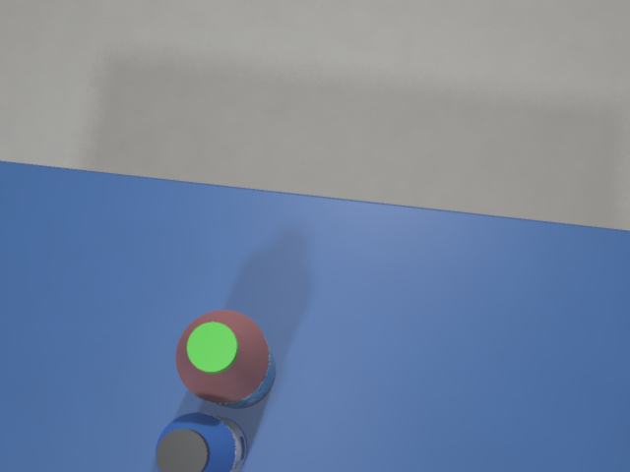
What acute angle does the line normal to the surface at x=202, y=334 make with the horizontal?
90°
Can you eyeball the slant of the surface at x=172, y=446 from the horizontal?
0°
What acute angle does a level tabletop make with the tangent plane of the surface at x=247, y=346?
61°
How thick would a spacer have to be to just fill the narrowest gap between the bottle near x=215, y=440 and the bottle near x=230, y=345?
0.8 centimeters
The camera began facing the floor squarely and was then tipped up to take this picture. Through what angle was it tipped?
16°
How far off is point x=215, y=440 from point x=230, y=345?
6.7 centimeters
